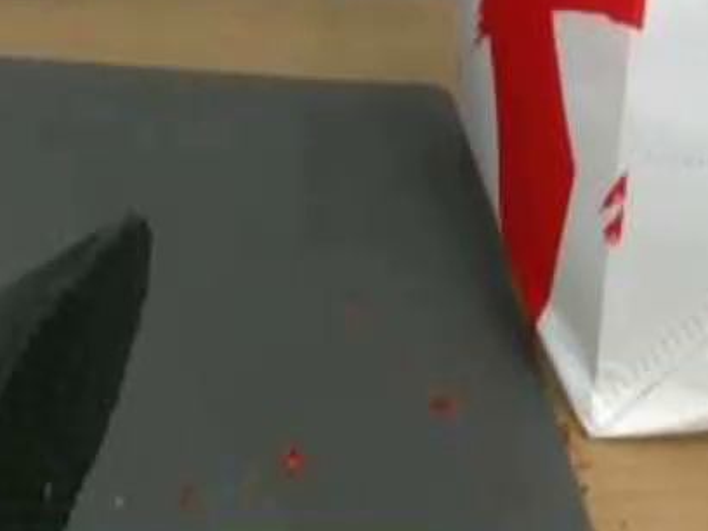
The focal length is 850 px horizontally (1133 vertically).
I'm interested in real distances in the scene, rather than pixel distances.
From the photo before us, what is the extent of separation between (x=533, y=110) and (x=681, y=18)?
6.9 centimetres

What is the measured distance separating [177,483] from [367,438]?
7.2 cm

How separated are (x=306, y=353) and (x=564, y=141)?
13.1 cm

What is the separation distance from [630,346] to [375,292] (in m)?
0.13

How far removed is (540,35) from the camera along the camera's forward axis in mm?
319

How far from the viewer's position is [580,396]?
13.23 inches

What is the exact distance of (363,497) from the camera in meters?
0.31

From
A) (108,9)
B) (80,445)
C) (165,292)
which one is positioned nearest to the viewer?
(80,445)

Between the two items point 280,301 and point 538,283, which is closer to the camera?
point 538,283

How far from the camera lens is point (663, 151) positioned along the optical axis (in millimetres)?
295

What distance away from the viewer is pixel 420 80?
657 mm

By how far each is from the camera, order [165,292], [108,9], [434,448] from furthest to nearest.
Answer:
[108,9] > [165,292] > [434,448]

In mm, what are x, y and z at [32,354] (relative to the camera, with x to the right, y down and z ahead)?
(-33, 7, 92)

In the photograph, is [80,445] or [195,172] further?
[195,172]

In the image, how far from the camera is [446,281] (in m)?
0.42

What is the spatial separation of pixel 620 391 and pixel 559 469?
0.04 m

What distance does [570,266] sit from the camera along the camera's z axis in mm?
330

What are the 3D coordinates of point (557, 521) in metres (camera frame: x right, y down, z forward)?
(0.074, 0.069, 0.299)

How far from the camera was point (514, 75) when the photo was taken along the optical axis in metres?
0.34

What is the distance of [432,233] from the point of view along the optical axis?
0.46 m

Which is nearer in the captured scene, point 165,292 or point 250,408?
point 250,408

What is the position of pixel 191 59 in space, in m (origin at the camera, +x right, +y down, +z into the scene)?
(-0.120, -0.117, 0.648)

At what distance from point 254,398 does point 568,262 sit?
5.22 inches
